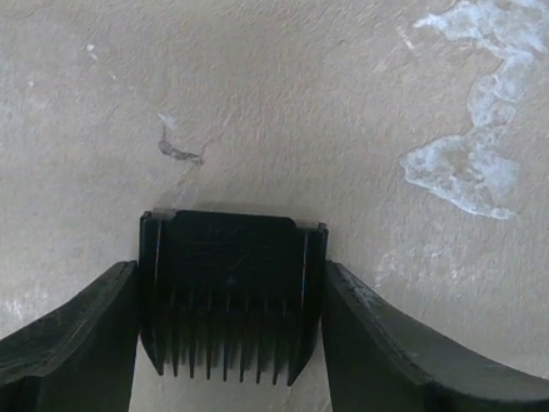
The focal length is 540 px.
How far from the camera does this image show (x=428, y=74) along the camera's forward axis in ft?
0.468

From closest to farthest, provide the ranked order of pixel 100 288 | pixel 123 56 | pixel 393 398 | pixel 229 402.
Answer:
pixel 393 398 → pixel 100 288 → pixel 123 56 → pixel 229 402

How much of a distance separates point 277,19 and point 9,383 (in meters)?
0.107

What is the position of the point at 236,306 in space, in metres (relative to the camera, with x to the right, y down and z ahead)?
(-0.010, 0.027, 0.146)

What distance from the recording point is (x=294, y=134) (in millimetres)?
146

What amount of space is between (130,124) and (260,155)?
0.036 metres

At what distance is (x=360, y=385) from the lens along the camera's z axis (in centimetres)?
10.8

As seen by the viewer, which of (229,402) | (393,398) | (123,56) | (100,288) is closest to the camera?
(393,398)

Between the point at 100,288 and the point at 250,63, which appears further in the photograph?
the point at 250,63

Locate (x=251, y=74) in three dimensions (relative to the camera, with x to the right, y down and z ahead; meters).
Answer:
(-0.006, -0.035, 0.142)

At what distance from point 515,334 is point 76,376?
0.410 feet

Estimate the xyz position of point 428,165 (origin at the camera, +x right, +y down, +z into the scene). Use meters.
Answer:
(0.041, -0.011, 0.148)

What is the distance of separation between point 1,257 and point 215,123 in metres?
0.073

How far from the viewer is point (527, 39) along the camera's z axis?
14.1cm

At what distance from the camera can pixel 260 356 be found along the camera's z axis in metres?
0.151

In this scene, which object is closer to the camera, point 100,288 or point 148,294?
point 100,288

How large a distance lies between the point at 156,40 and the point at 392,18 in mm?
61

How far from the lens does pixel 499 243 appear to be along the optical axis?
15.3 centimetres

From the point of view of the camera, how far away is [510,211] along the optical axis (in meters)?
0.151

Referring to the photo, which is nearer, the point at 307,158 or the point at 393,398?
the point at 393,398

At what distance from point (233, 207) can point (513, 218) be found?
0.076 metres

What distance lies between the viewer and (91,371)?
92 mm

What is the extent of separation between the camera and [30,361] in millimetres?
77
